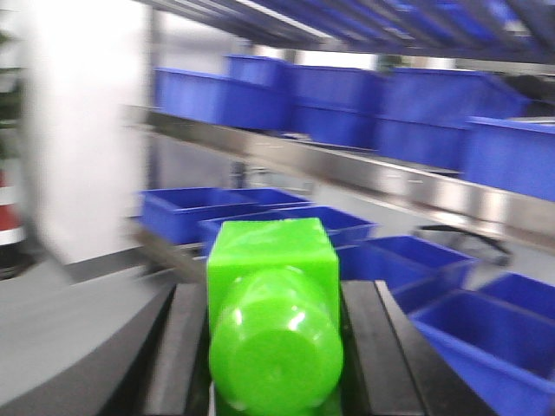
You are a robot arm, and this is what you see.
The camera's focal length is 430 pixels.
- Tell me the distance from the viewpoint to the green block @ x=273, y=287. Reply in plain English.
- About 92 millimeters.
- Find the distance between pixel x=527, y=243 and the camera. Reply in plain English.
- I'd say 905 millimeters.
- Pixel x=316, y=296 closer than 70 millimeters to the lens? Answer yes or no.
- No.
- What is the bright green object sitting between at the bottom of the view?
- Two dark gripper fingers
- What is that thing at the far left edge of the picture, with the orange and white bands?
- A striped traffic cone or post
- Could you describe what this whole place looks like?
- It looks like an indoor work or storage area with many blue bins arranged along a long metal structure. A bright green object with a rounded front is in sharp view close to the camera, while the background is blurry. A pale wall or panel and a grey floor are on the left.
